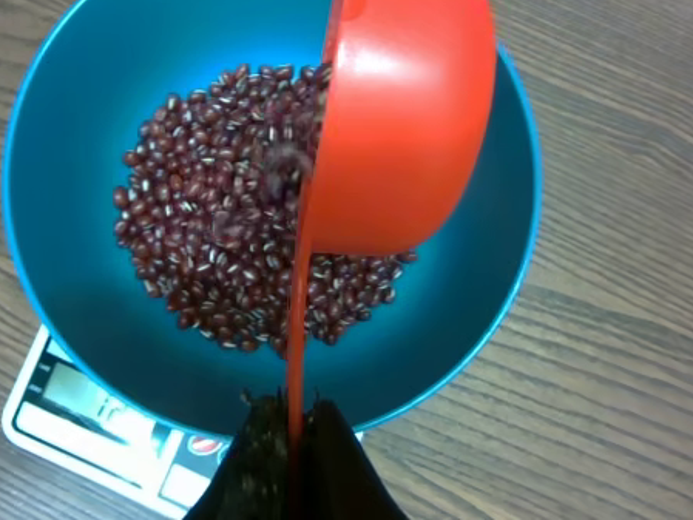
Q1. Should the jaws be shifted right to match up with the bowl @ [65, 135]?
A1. no

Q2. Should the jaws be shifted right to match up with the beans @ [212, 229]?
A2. no

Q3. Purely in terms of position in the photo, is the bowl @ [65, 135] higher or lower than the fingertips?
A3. higher

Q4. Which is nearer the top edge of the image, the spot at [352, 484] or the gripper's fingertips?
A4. the gripper's fingertips

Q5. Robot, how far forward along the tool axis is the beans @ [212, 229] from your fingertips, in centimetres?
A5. approximately 11.2 cm

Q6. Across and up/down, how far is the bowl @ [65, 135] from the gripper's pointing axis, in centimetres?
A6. 8.6 cm to the left, then 3.2 cm up

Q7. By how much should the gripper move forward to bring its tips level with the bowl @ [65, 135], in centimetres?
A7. approximately 10.2 cm

